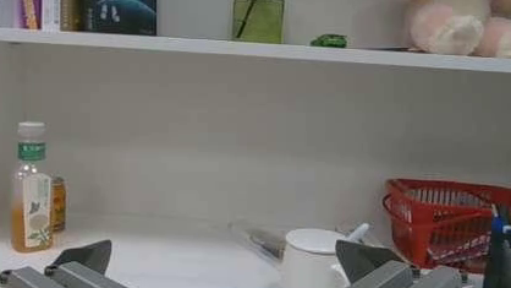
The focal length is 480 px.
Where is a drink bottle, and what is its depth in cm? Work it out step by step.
Location: (29, 191)
Endpoints: (32, 121), (32, 251)
Size in pixels = 251 - 121 = 130 px
True size ≈ 19.7 cm
Depth = focal length * true size / size in pixels = 480 * 19.7 / 130 = 72.7 cm
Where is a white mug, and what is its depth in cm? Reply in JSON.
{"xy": [311, 259], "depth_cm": 57.5}
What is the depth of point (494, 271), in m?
0.64
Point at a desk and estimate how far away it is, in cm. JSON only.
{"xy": [229, 259], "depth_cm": 76.4}
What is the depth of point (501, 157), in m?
0.88
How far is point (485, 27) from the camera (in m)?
0.72
